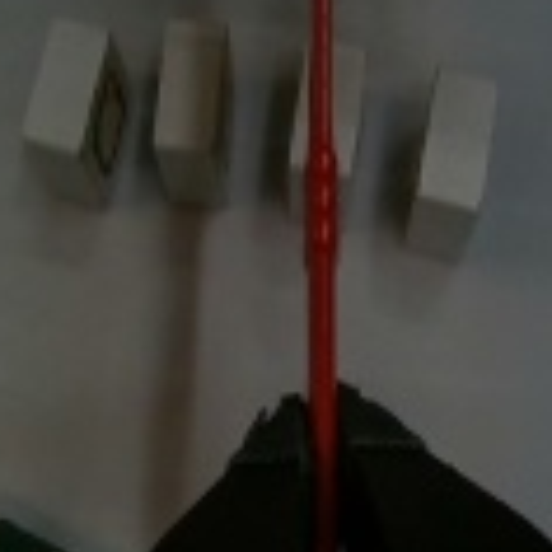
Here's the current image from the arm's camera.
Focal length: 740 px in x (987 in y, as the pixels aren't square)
depth of the pale cutting board at <147, 367>
26.2cm
Quick check: how far is the point at <100, 479> from the pale cutting board at <147, 367>?
3.4cm
What distance is the point at <100, 479> from the camera at?
25.1cm
i need the depth for the point at <245, 362>
26.1cm
